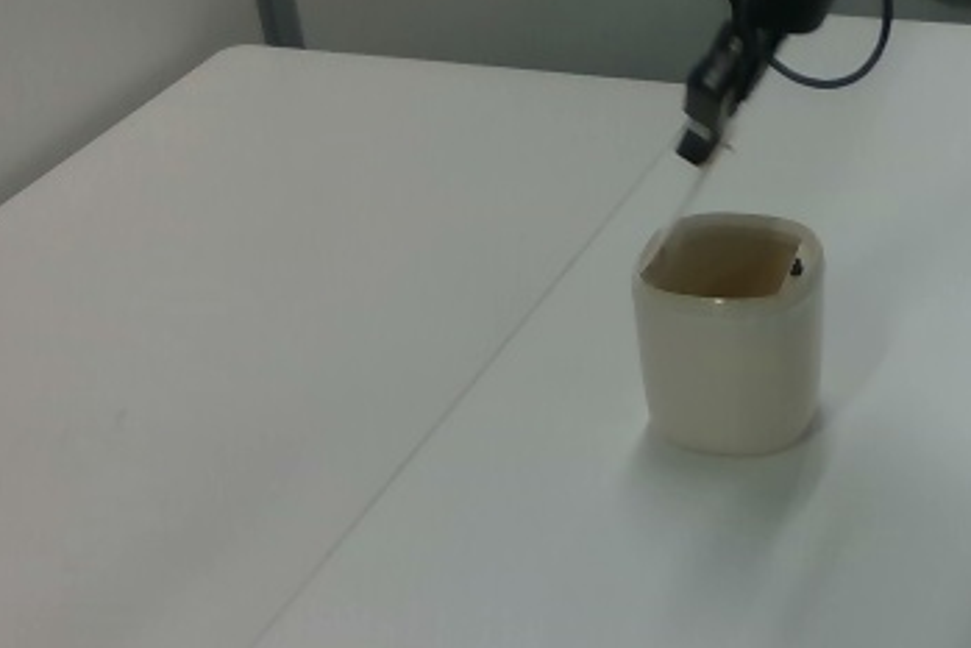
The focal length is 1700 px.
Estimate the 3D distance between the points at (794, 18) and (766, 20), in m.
0.017
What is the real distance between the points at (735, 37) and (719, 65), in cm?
2.0
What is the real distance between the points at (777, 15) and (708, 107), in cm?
7.5
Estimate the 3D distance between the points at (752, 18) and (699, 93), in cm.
5.7
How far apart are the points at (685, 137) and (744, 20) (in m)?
0.112
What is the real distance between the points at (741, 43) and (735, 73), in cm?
2.4
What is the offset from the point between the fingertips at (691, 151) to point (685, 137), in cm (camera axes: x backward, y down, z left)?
2.1, -0.5, 0.4
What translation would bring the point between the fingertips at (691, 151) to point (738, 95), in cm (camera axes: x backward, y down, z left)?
5.8, -2.5, -3.0
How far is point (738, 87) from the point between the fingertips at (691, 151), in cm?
7.2
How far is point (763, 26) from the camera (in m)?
1.046
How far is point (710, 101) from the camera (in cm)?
106.9
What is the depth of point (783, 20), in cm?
104.3
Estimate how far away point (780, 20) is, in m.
1.043
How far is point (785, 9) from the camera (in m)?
1.038
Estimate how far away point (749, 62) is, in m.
1.078
